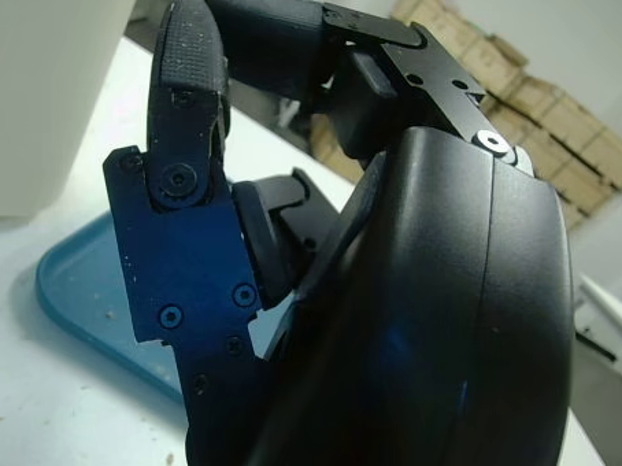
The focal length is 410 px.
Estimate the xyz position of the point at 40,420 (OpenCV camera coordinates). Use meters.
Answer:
(-0.111, 0.077, 0.163)

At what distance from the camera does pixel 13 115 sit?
18.0 cm

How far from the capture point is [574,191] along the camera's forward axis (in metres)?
2.940

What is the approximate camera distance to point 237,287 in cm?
7.2

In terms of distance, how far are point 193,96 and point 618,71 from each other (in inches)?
155.01

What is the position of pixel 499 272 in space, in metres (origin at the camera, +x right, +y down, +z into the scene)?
(0.028, 0.006, 0.063)

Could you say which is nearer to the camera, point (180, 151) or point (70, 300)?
point (180, 151)

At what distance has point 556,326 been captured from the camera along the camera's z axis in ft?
0.201

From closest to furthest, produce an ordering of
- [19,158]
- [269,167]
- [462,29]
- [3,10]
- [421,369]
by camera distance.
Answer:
[421,369] < [3,10] < [19,158] < [269,167] < [462,29]

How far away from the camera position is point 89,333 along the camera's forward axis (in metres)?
0.188

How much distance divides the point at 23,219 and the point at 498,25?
11.477 ft

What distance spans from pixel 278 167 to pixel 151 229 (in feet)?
1.580

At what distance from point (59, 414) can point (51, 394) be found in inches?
0.40

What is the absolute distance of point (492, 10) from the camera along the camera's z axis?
2994 mm

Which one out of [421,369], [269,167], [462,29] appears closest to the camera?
[421,369]

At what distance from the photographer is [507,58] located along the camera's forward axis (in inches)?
110.90

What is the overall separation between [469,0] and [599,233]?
1.970 meters

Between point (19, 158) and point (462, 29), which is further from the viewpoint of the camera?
point (462, 29)

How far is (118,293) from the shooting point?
0.225m

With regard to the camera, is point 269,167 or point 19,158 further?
point 269,167

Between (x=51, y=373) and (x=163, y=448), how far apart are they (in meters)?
0.061

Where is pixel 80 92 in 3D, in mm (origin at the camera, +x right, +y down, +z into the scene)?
(-114, -69, 194)

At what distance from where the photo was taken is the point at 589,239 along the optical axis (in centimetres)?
328.9
